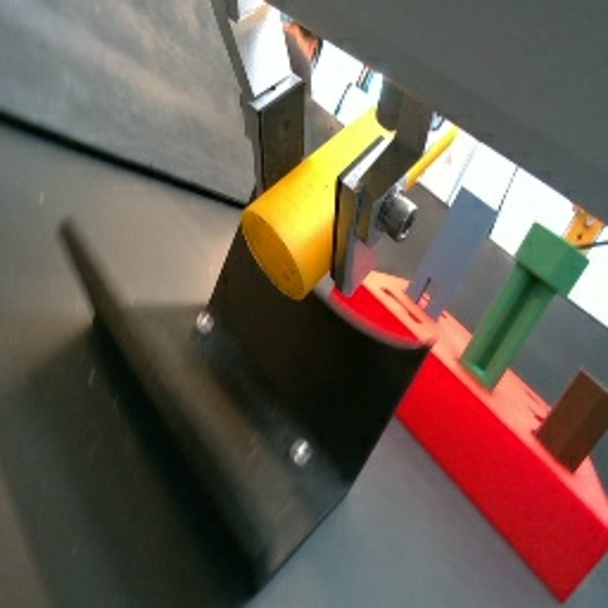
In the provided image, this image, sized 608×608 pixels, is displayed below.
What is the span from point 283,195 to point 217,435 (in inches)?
3.18

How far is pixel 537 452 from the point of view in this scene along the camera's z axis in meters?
0.251

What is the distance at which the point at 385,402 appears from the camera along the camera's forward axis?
17.6 centimetres

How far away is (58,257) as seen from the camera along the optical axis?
0.631 ft

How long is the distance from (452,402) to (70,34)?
0.377m

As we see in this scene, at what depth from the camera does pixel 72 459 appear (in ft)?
0.400

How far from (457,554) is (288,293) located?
0.165 meters

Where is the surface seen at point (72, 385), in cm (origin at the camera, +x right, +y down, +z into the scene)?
(-8.7, 2.4, 14.2)

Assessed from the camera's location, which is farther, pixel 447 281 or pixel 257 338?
pixel 447 281

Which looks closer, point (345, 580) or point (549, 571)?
point (345, 580)

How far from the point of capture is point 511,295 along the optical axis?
0.930ft

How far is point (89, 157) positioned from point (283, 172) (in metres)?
0.239

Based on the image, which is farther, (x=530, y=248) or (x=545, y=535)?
(x=530, y=248)

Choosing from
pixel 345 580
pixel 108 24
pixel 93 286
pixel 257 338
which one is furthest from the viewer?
pixel 108 24

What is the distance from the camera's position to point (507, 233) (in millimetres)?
2070

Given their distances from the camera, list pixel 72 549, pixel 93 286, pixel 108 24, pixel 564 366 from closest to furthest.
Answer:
pixel 72 549, pixel 93 286, pixel 108 24, pixel 564 366

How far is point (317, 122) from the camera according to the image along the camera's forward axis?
69.4cm

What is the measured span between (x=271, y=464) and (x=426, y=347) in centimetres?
8.0

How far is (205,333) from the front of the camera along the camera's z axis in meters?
0.205

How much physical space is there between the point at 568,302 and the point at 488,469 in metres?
0.350

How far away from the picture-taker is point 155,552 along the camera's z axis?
0.116 m

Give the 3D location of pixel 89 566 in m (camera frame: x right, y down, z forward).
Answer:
(-0.059, 0.055, 0.103)

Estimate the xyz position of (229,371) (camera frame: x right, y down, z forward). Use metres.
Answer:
(-0.036, 0.027, 0.195)
